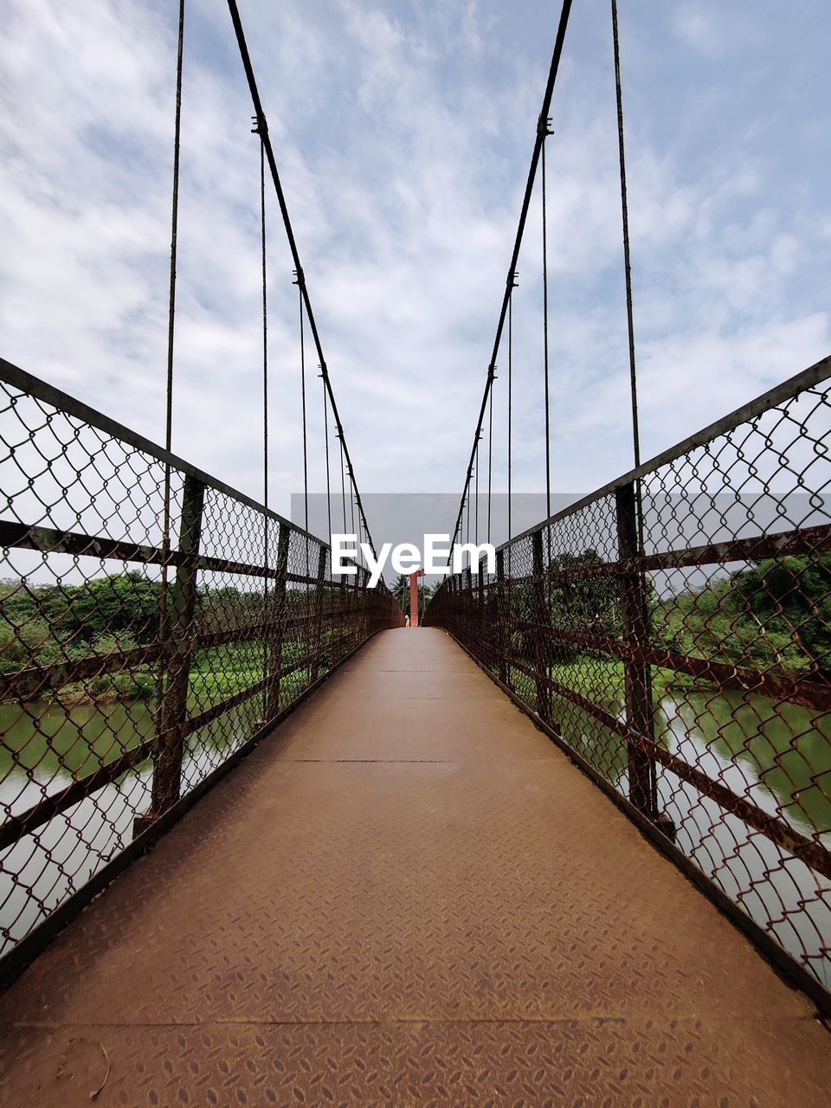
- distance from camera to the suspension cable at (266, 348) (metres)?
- 3.92 meters.
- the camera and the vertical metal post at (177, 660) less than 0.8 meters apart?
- No.
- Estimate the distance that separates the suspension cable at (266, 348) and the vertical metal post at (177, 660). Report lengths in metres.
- 2.65 meters.
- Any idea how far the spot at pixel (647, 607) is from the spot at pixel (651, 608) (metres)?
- 0.02 meters.
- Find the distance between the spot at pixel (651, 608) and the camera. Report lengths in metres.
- 1.88 meters.
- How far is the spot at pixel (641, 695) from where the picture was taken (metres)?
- 1.87 meters.
